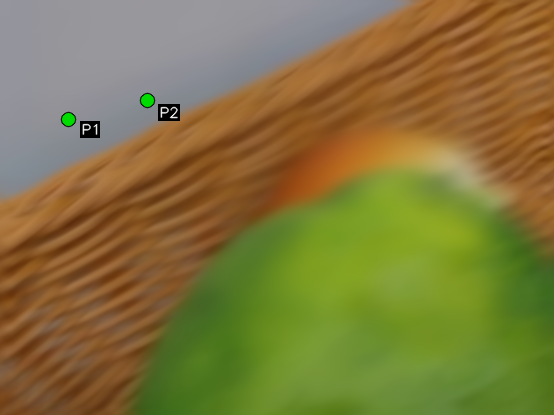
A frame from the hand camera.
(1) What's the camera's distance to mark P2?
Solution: 29.8 cm
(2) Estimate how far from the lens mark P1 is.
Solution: 28.8 cm
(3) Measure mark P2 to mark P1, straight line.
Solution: 2.7 cm
